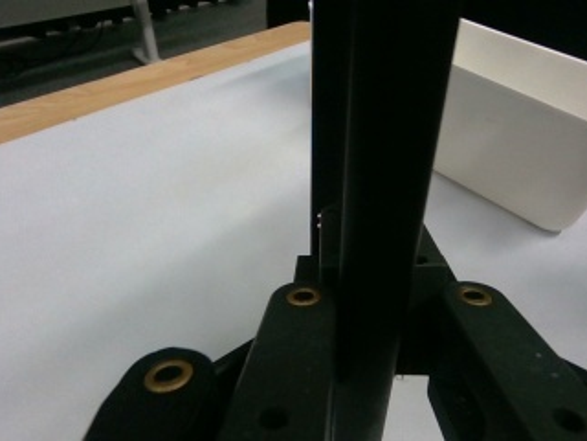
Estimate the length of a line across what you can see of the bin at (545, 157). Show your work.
Real size ≈ 13.6 cm
Opposite edges: (513, 213), (567, 56)
Apparent size = √((567 - 513)² + (213 - 56)²) = 166 px
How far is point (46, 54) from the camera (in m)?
1.726
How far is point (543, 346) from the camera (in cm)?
6.1
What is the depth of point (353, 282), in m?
0.069
